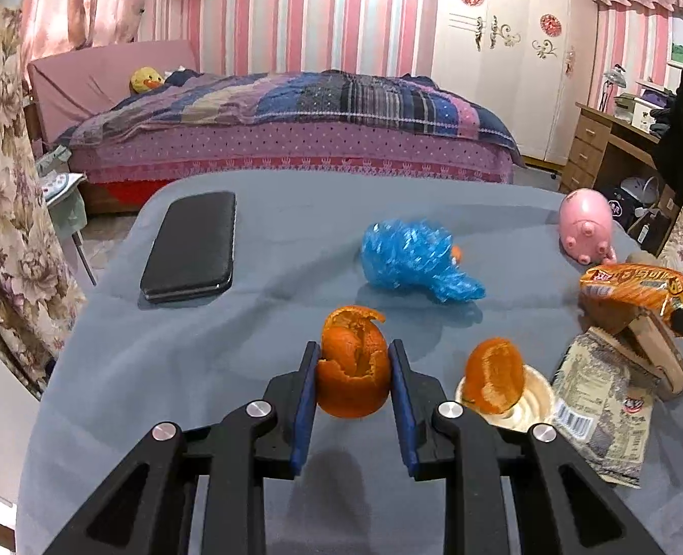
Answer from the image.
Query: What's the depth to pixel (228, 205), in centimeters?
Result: about 31.1 cm
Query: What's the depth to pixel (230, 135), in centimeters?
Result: about 105.6 cm
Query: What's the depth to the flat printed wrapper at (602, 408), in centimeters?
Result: about 14.5 cm
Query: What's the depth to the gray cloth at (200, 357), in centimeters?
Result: about 18.5 cm
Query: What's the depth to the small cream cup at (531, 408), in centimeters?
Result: about 14.8 cm
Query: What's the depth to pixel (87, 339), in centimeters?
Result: about 18.5 cm
